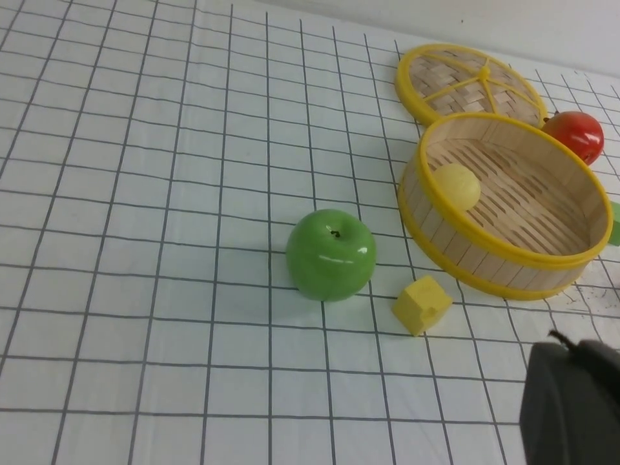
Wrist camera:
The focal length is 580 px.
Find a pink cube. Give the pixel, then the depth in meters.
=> No pink cube visible
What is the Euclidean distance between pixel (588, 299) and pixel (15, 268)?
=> About 0.545m
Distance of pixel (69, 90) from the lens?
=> About 0.634m
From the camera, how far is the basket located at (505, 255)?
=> About 0.537m
